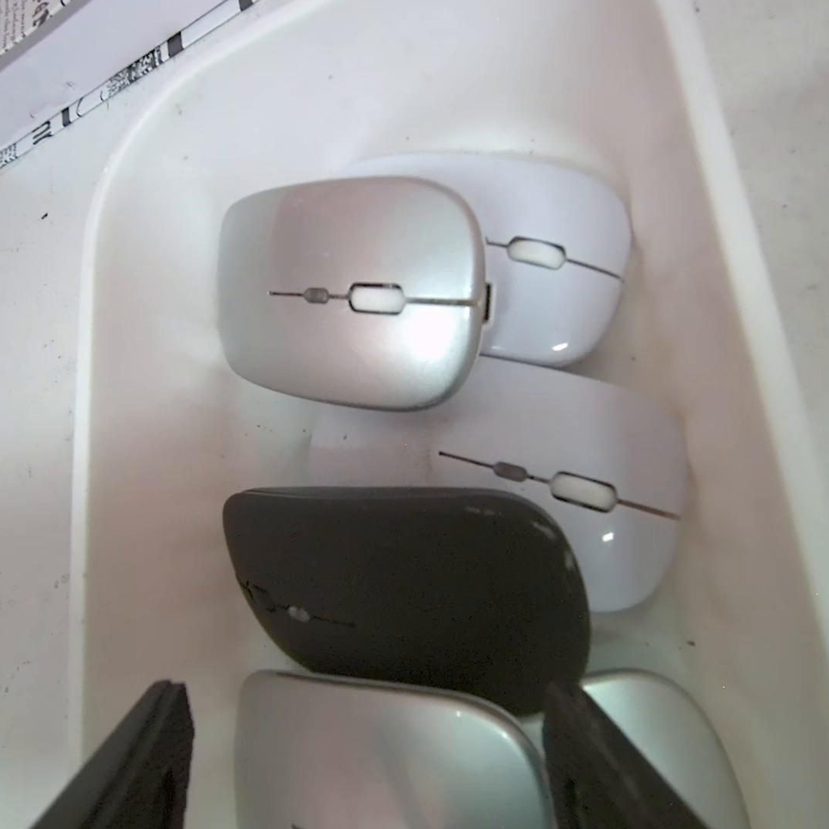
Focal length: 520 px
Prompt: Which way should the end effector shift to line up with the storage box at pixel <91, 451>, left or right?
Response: left

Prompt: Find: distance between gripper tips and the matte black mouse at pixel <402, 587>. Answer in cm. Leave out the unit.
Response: 3.2

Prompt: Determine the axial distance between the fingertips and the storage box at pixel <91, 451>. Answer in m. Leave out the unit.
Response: 0.059

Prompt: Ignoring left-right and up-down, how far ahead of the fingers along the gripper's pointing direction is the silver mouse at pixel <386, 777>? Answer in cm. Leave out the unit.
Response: 0.6

